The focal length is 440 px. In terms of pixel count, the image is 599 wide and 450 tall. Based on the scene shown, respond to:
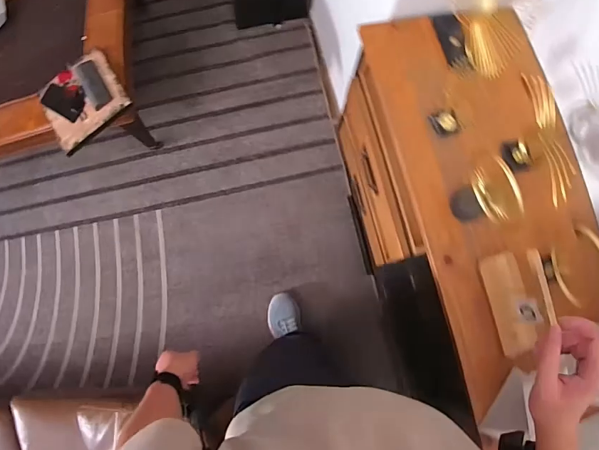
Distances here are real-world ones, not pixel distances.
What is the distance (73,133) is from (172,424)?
3.481 feet

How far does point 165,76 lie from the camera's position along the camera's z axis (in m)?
1.630

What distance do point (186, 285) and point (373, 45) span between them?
109.4 centimetres

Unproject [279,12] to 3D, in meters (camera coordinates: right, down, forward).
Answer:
(-0.096, -0.857, 1.642)

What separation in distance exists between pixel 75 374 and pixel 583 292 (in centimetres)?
169.9

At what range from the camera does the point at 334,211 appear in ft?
5.375

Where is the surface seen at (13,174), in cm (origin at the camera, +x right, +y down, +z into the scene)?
(-112.4, -14.7, 143.9)

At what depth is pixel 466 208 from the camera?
778 millimetres

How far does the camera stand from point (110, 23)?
1.235m

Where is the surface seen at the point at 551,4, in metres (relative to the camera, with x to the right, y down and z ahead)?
(0.540, -0.464, 0.742)

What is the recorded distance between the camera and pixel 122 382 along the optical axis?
1528 millimetres

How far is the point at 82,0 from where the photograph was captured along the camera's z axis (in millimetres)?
1235

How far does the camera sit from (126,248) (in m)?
1.595

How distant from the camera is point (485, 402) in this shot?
749 mm

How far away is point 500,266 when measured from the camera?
30.76 inches
